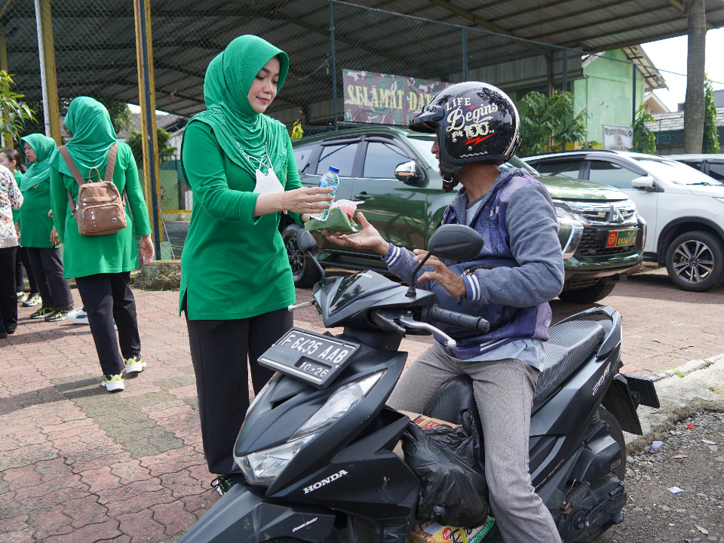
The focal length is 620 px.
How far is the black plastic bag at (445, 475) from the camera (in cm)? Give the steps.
Opposite edges: (439, 425), (460, 527)
Physical span ≈ 31.7 cm
Span in the image = √((460 − 439)² + (527 − 425)²) = 104 px
Distance from the camera = focal length × physical span ÷ span in the image = 620 × 31.7 ÷ 104 = 189.0 cm
